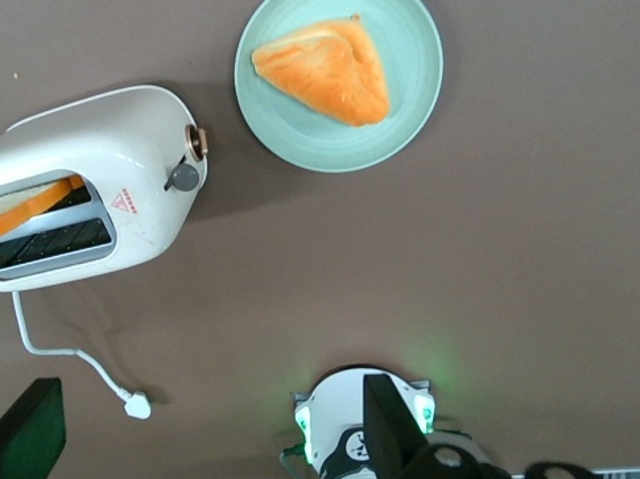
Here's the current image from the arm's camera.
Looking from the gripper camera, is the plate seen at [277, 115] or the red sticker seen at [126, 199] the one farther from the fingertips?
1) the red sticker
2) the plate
2
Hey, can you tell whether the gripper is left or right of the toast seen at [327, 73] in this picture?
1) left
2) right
1
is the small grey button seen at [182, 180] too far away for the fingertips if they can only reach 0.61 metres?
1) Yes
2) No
2
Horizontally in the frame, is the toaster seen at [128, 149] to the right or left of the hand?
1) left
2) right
1
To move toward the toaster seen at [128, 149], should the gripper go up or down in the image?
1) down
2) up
2
